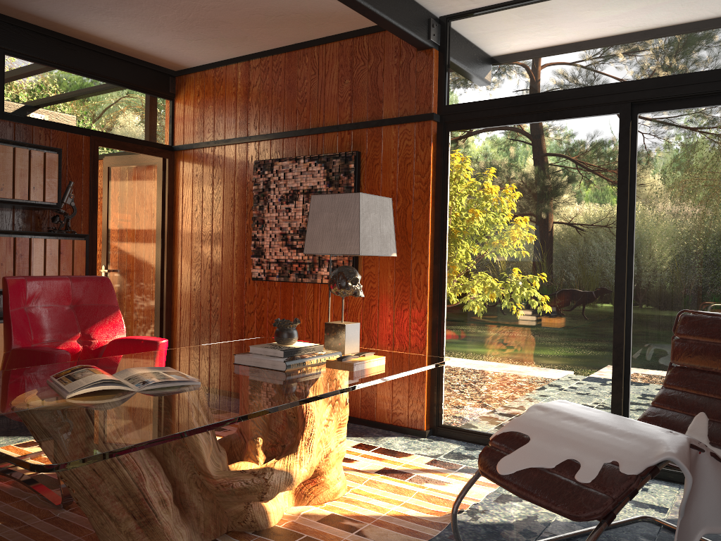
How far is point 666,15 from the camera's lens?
3.14m

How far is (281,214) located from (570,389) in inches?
86.9

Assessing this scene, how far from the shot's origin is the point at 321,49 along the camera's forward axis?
14.0 ft

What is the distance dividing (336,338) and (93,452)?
62.8 inches

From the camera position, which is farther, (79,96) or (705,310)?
(79,96)

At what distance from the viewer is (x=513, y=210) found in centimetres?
359

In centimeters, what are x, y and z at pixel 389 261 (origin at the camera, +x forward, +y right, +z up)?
(396, 19, 6)

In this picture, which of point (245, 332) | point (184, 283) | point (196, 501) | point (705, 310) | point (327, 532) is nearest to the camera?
point (196, 501)

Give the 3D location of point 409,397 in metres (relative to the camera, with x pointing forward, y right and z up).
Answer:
(3.88, 0.30, -0.79)

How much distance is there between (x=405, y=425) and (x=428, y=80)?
2127mm

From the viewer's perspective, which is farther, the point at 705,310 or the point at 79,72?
the point at 79,72

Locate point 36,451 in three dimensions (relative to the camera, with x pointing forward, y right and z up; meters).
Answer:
(1.36, -0.70, -0.39)

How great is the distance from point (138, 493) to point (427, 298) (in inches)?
88.2

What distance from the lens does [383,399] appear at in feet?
13.1

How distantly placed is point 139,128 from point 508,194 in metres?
2.95

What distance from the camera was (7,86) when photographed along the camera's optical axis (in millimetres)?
4035

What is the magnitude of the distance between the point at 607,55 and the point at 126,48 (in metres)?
3.31

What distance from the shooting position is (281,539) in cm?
237

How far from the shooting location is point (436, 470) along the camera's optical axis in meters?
3.20

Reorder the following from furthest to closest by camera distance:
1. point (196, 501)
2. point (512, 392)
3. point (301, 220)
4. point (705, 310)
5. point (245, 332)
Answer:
1. point (245, 332)
2. point (301, 220)
3. point (512, 392)
4. point (705, 310)
5. point (196, 501)

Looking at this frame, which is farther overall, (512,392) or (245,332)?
(245,332)

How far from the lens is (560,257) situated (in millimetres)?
3436

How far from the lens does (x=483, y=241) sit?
3691 millimetres
